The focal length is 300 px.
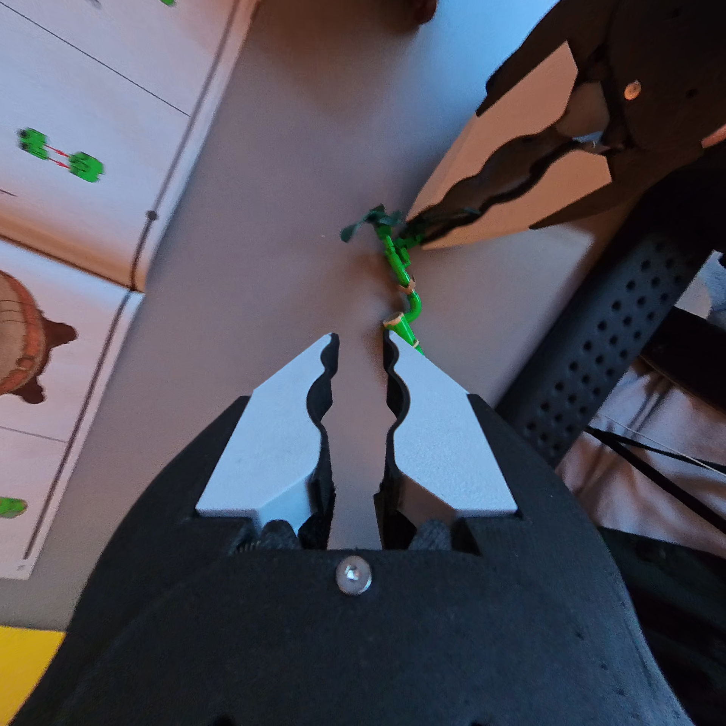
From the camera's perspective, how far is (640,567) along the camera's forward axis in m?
0.27

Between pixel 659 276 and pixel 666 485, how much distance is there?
19.7cm

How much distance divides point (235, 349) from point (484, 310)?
19.3 centimetres

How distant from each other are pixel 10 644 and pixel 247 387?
20.7 cm

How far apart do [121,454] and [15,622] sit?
0.425 ft

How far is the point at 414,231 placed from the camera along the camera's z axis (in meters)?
0.20

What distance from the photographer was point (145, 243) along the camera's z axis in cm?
15.8

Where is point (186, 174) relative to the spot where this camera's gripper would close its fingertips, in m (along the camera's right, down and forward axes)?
(-0.093, -0.086, 0.010)

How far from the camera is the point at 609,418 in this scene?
34.4 cm

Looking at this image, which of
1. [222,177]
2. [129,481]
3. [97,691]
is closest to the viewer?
[97,691]

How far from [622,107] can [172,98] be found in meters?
0.22

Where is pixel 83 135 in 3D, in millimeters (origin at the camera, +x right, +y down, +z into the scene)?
(-132, -107, 144)

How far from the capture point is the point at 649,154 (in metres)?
0.15

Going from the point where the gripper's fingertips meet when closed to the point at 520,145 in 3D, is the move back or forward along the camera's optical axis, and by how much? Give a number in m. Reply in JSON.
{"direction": "forward", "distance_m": 0.071}

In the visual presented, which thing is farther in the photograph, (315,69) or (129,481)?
(129,481)

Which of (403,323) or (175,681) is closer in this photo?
(175,681)

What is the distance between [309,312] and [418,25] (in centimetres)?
18.4

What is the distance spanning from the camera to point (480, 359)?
0.26 m

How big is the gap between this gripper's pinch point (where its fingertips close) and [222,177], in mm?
122

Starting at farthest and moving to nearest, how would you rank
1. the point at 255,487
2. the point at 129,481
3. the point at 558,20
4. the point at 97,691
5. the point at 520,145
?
the point at 520,145
the point at 129,481
the point at 558,20
the point at 255,487
the point at 97,691

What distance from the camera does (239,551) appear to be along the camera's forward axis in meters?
0.06

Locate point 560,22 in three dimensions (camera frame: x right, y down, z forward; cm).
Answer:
(8.4, -14.4, 12.9)

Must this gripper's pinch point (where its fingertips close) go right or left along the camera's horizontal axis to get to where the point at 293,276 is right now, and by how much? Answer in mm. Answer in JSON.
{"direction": "left", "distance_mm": 44}

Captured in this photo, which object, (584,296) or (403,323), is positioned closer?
(403,323)

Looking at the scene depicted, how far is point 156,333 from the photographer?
18.0 centimetres

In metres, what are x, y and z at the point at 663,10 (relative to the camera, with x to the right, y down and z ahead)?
(0.118, -0.138, 0.119)

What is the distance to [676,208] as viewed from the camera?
0.855 ft
